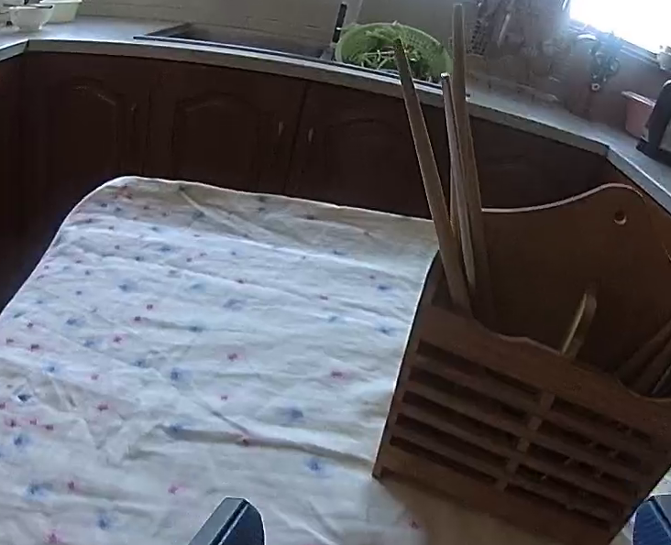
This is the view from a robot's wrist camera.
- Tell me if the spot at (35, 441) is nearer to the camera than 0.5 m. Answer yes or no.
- Yes
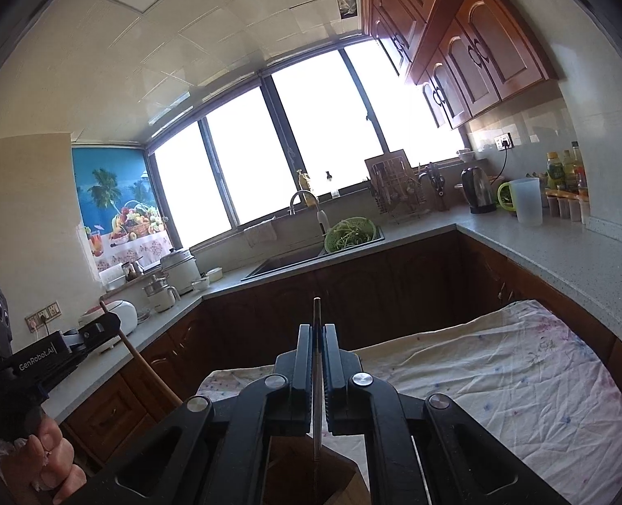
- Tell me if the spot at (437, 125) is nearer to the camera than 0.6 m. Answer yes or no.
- No
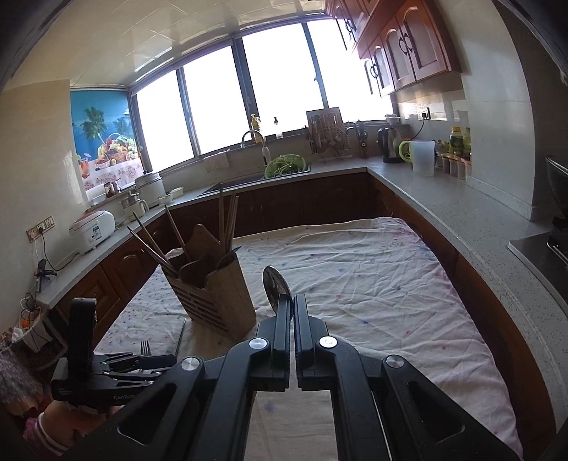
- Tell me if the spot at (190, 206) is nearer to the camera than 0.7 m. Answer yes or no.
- No
